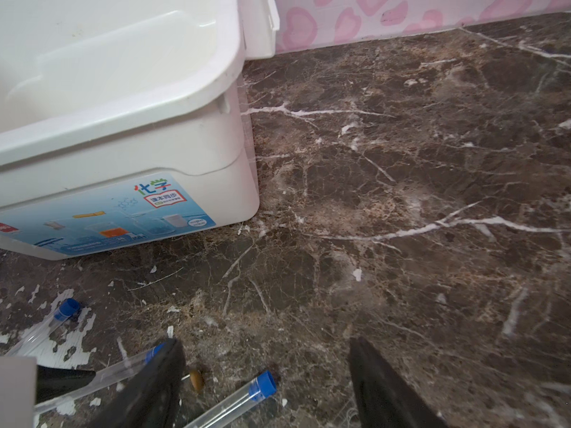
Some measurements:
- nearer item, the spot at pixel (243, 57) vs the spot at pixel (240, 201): the spot at pixel (243, 57)
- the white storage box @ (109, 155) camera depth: 0.135 m
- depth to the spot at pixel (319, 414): 0.189 m
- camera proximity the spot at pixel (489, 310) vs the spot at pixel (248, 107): the spot at pixel (489, 310)
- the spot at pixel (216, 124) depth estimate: 0.139 m
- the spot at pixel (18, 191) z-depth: 0.145 m
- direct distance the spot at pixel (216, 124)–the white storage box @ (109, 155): 0.067 m
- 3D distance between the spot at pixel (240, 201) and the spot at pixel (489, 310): 0.224 m
